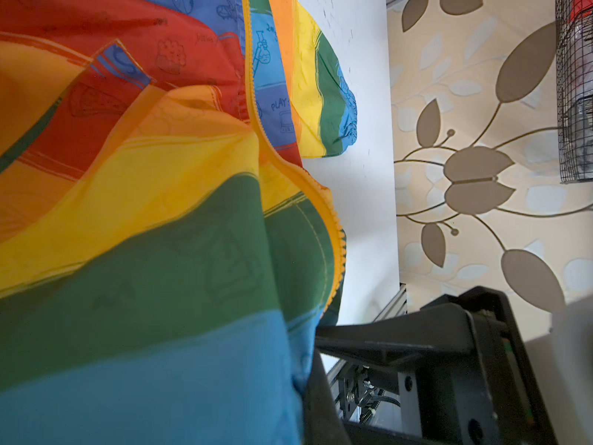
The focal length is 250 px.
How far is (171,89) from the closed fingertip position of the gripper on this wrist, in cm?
15.9

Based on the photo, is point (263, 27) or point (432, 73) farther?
point (432, 73)

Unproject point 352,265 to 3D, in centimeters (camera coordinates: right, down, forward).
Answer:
(9.6, 6.9, 41.8)

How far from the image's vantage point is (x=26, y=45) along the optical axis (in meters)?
0.110

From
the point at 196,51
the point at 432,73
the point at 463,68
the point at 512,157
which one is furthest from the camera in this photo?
the point at 432,73

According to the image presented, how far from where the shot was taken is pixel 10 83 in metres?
0.110

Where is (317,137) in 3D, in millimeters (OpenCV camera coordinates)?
(29, -105, 326)

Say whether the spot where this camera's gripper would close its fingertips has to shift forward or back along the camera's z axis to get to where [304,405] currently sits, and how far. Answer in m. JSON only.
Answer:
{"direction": "back", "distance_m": 0.027}

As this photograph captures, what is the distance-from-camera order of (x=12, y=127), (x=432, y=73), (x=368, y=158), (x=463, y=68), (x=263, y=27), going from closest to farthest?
(x=12, y=127) → (x=263, y=27) → (x=368, y=158) → (x=463, y=68) → (x=432, y=73)

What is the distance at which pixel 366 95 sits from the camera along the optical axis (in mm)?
490

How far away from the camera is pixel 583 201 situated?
47.8 cm

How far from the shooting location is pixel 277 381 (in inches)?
2.82

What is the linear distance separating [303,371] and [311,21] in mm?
372

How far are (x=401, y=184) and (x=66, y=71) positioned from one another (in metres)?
0.696

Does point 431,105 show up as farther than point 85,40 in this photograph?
Yes

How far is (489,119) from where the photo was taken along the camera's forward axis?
0.560 meters

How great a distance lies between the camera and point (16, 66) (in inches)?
4.30

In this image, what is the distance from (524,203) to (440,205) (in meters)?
0.165

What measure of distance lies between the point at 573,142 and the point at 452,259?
0.316 meters

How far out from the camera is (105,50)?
129 millimetres

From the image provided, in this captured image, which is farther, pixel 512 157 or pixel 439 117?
pixel 439 117

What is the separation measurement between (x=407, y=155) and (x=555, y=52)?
322 mm

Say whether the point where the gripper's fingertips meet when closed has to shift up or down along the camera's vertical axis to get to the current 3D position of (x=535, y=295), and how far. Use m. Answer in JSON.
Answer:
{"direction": "down", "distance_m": 0.100}

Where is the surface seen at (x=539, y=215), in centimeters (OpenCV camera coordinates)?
(52.4, -1.5, 52.0)

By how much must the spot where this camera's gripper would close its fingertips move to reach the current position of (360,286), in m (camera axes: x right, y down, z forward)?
(0.113, 0.056, 0.346)

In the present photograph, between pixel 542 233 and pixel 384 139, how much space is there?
0.387 metres

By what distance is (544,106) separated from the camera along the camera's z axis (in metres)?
0.503
